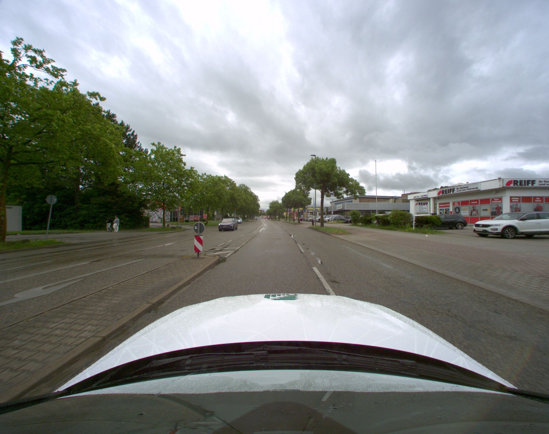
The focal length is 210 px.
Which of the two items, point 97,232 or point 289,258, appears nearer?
point 289,258

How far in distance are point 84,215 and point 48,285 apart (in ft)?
90.0

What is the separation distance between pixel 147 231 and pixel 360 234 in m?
24.2

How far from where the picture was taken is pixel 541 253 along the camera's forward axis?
23.3 ft

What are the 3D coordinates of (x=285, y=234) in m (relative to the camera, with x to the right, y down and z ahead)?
(0.65, 1.73, 19.78)

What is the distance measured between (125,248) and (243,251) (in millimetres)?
7088

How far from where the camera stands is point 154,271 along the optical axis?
19.3ft

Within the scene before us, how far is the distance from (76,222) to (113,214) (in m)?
4.17

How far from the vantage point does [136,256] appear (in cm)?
904

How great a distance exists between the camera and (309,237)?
51.3 feet

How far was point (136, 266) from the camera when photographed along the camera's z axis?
6.97 m

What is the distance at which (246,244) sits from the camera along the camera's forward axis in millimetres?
12398

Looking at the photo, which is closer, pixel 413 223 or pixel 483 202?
pixel 413 223

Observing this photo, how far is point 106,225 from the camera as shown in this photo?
2568cm

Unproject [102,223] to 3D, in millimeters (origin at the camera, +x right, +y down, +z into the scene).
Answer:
(-21920, 934, 25644)

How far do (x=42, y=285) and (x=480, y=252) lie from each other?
535 inches

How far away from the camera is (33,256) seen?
9.27 m

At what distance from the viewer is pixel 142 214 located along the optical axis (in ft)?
98.9

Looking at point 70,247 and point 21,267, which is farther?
point 70,247

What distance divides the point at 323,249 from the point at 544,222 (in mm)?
12794

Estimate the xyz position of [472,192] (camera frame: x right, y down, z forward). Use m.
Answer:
(22.75, -2.66, 24.03)

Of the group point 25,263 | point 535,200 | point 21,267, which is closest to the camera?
point 21,267

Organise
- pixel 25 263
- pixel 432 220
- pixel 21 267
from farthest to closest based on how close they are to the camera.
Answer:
pixel 432 220, pixel 25 263, pixel 21 267
